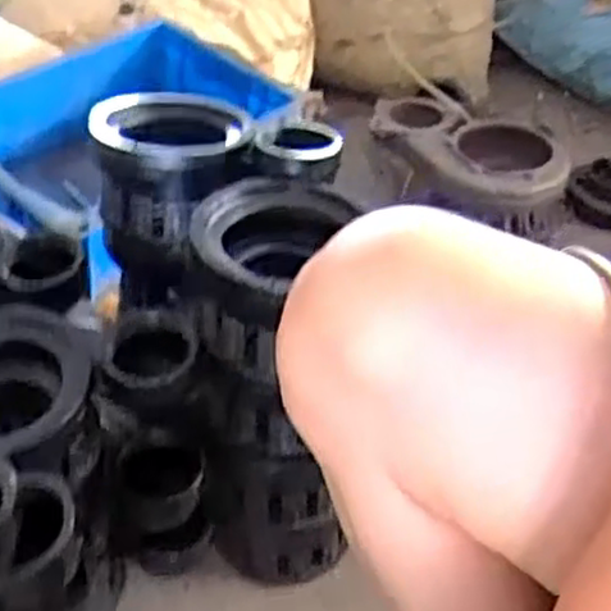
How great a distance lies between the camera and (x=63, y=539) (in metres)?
0.548

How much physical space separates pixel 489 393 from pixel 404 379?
0.039 metres

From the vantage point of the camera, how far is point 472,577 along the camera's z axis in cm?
47.7

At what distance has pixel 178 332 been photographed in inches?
27.95

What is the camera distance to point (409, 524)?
473 mm

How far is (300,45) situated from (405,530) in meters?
1.052

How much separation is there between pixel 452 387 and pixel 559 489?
0.212 ft

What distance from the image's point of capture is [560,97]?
4.866 feet

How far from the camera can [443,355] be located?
0.412 meters

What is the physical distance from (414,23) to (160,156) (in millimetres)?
824

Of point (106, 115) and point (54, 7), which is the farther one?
point (54, 7)

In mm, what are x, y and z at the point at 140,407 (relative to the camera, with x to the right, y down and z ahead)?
(-128, 78, 700)

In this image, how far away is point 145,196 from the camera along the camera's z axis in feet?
2.513

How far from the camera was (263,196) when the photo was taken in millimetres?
707

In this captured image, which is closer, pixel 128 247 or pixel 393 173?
pixel 128 247

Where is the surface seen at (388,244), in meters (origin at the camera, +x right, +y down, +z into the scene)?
(0.041, -0.030, 0.440)

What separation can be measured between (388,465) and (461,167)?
82.0cm

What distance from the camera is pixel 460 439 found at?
1.367 feet

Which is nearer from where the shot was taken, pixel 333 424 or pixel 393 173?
pixel 333 424

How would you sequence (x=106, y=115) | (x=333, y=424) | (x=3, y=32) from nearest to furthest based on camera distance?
(x=333, y=424) < (x=106, y=115) < (x=3, y=32)

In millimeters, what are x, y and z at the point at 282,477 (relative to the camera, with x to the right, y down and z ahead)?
(-19, 137, 743)

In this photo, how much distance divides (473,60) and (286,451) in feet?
3.117

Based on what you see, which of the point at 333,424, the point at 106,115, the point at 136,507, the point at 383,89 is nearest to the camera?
the point at 333,424
